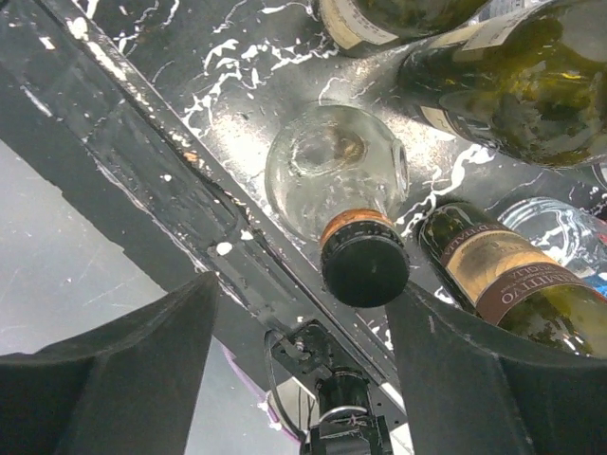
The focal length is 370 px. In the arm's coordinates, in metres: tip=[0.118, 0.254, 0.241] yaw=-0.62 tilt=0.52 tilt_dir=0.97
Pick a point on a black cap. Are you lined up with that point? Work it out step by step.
Black cap: pixel (363, 260)
Going straight down, the gripper lands at: (304, 171)
Error right in the image ~ 0.021 m
Error up in the image ~ 0.020 m (as if seen from straight overhead; perspective puts the point's pixel below the landing spot)
Image right, in the arm's axes = (cos(yaw), sin(yaw)) = (cos(-0.62), sin(-0.62)) = (0.814, -0.581)
Image up, in the arm's axes = (-sin(yaw), cos(yaw)) = (0.581, 0.814)
Move = error right * image right + error up * image up = 0.021 * (0.814, -0.581) + 0.020 * (0.581, 0.814) = (0.029, 0.004) m
Goal = tip + move = (0.118, 0.254) + (0.029, 0.004) = (0.147, 0.258) m
Distance to move = sqrt(0.029**2 + 0.004**2) = 0.029 m
Lined up (within 0.02 m)? 0.029 >= 0.02, so no
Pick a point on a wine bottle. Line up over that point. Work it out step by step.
Wine bottle: pixel (365, 27)
Going straight down, the gripper lands at: (304, 171)
Error right in the image ~ 0.030 m
Error up in the image ~ 0.100 m
Image right, in the arm's axes = (cos(yaw), sin(yaw)) = (cos(-0.62), sin(-0.62)) = (0.814, -0.581)
Image up, in the arm's axes = (-sin(yaw), cos(yaw)) = (0.581, 0.814)
Move = error right * image right + error up * image up = 0.030 * (0.814, -0.581) + 0.100 * (0.581, 0.814) = (0.083, 0.064) m
Goal = tip + move = (0.118, 0.254) + (0.083, 0.064) = (0.201, 0.318) m
Distance to move = sqrt(0.083**2 + 0.064**2) = 0.105 m
Lined up already (within 0.02 m)? 0.105 >= 0.02, so no
